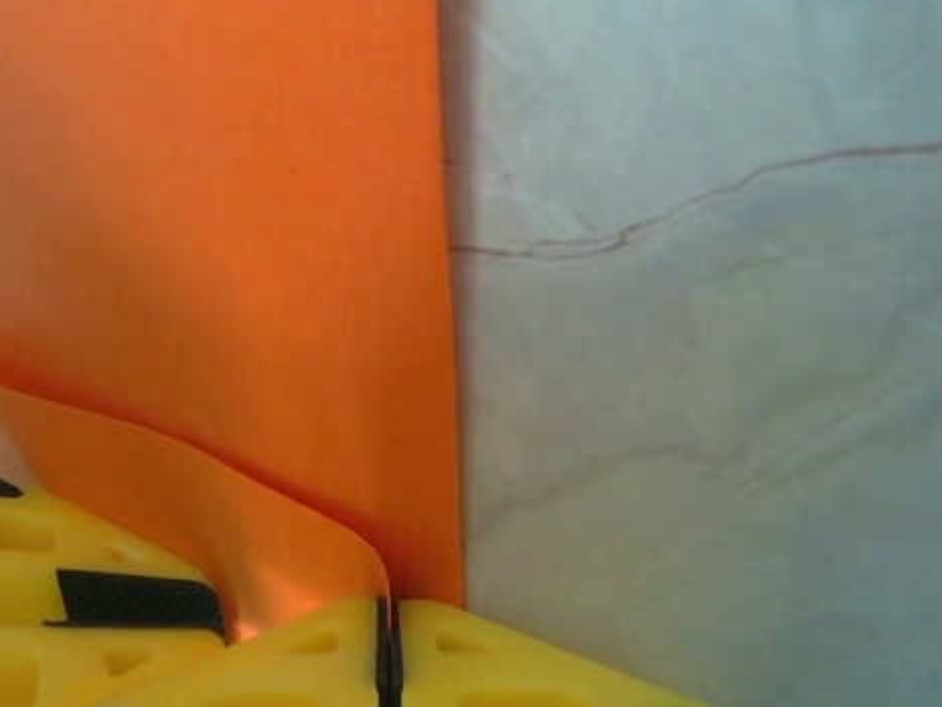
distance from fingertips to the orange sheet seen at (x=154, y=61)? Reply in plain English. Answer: The distance separating the orange sheet seen at (x=154, y=61) from the fingertips is 0.069m.
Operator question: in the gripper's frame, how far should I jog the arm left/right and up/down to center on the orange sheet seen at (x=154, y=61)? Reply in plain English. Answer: Aligning the claw with the orange sheet seen at (x=154, y=61) in the gripper's frame takes 0.024m to the left and 0.062m up.
